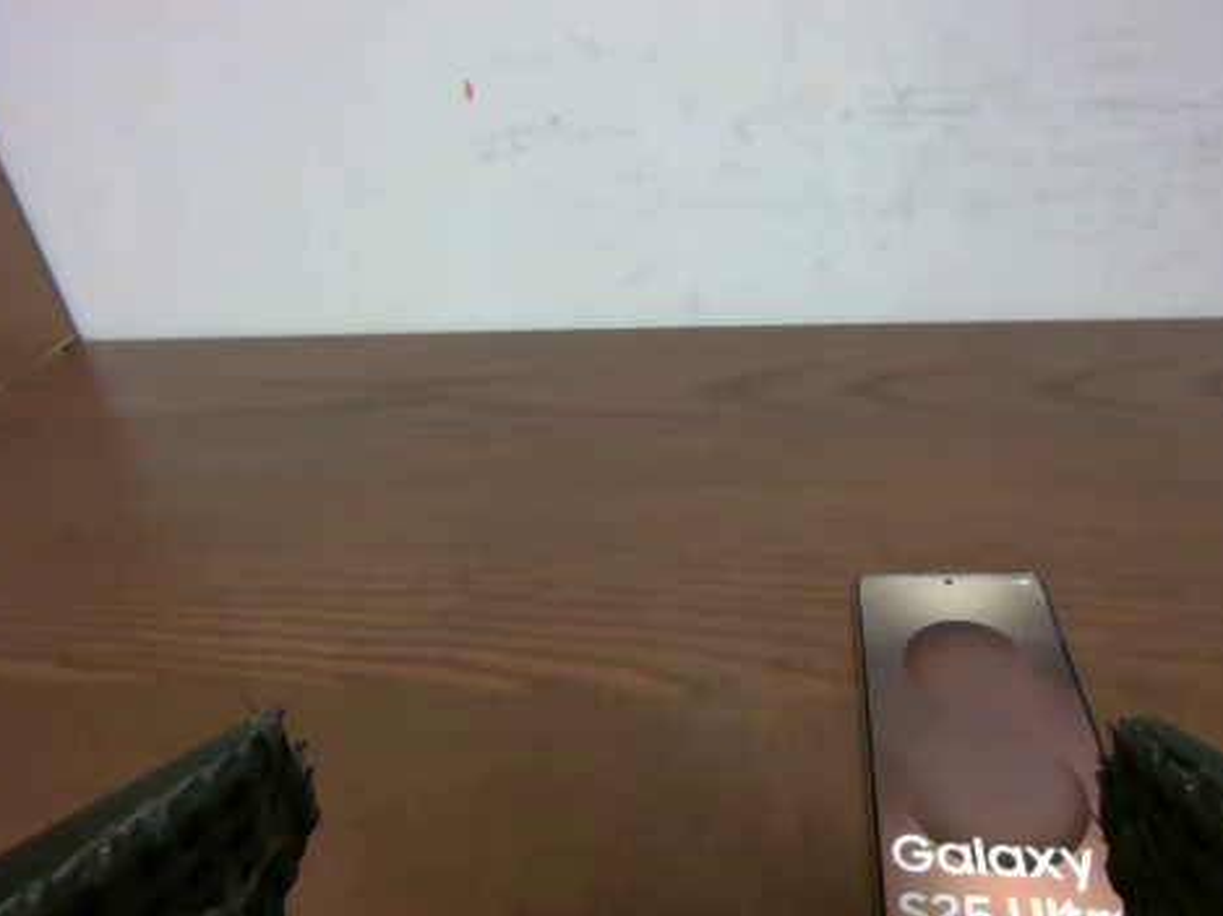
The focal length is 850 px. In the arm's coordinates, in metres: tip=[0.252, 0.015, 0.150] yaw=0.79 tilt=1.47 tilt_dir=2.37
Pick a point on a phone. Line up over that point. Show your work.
Phone: pixel (976, 713)
Where the gripper would land: below the picture
Offset right in the picture ≈ 0.097 m
Offset up in the picture ≈ 0.148 m
Picture right, in the arm's axes = (cos(yaw), sin(yaw)) = (cos(0.79), sin(0.79)) = (0.704, 0.710)
Picture up, in the arm's axes = (-sin(yaw), cos(yaw)) = (-0.710, 0.704)
Move = offset right · picture right + offset up · picture up = 0.097 · (0.704, 0.710) + 0.148 · (-0.710, 0.704) = (-0.037, 0.173) m
Target = tip + move = (0.252, 0.015) + (-0.037, 0.173) = (0.215, 0.188) m
Length of the move = √((-0.037)² + 0.173²) = 0.177 m
Lined up before moving (within 0.02 m)? 0.177 ≥ 0.02, so no
